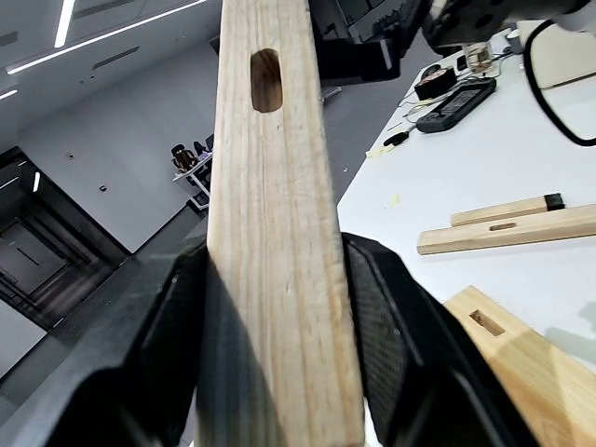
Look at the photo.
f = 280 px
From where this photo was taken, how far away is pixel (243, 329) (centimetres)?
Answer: 7.4
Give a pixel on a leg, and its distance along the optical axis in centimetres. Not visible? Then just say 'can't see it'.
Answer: (270, 186), 9.1 cm
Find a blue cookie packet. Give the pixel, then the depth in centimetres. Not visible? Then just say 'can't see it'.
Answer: can't see it
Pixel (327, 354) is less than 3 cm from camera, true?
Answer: no
